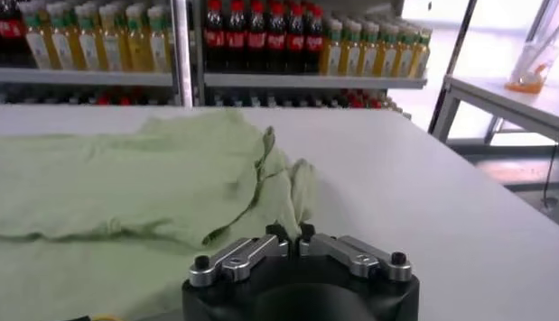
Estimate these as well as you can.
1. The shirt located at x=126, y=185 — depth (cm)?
Around 34.7 cm.
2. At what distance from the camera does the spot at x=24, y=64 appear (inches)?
Looks like 38.5 in.
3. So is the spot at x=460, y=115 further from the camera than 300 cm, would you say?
no
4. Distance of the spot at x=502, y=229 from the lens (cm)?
Its depth is about 33.3 cm.
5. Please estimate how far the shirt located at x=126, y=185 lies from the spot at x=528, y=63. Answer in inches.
The distance is about 44.2 in.
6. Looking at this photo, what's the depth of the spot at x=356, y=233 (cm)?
The depth is 31.2 cm.
